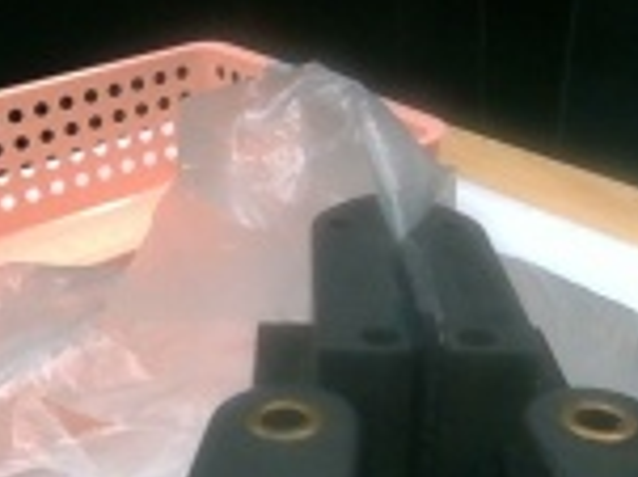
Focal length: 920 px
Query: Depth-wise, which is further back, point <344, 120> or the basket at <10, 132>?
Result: the basket at <10, 132>
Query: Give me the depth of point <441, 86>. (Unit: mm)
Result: about 1620 mm
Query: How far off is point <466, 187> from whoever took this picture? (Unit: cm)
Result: about 57.1 cm
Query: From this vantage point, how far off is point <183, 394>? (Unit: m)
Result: about 0.165 m
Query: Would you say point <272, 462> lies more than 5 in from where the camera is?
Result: no
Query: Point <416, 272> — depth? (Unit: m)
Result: about 0.097 m
